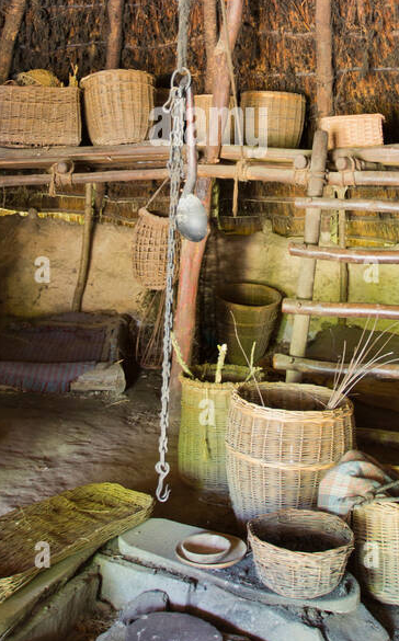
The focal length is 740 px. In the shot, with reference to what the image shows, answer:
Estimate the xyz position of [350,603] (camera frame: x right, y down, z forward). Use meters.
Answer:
(0.60, 1.08, 3.18)

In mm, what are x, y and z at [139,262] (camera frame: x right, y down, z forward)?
(-433, -443, 5400)

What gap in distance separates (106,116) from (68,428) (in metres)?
2.23

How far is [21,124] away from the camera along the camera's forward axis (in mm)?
5081

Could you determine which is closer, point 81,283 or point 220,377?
point 220,377

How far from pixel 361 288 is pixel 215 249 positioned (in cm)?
139

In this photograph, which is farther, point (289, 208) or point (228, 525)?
point (289, 208)

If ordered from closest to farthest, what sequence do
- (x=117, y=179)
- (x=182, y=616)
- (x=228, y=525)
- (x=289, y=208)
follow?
(x=182, y=616) < (x=228, y=525) < (x=117, y=179) < (x=289, y=208)

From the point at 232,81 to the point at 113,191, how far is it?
313 cm

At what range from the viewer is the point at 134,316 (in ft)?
24.3

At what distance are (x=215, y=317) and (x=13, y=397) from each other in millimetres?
1809

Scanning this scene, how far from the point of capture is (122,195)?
7.45 metres

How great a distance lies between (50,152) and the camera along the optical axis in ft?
16.9

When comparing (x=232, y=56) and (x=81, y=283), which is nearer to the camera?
(x=232, y=56)

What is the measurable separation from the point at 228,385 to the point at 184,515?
27.4 inches

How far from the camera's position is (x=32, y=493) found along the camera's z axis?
445cm

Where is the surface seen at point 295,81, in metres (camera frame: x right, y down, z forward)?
(0.77, -1.92, 5.68)

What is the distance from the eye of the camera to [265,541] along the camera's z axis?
328 cm

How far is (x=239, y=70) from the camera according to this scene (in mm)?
5611

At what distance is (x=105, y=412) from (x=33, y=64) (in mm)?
2976

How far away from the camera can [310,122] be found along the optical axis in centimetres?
559

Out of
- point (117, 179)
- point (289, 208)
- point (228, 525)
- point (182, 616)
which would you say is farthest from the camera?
point (289, 208)

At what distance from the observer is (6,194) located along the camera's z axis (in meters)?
7.42
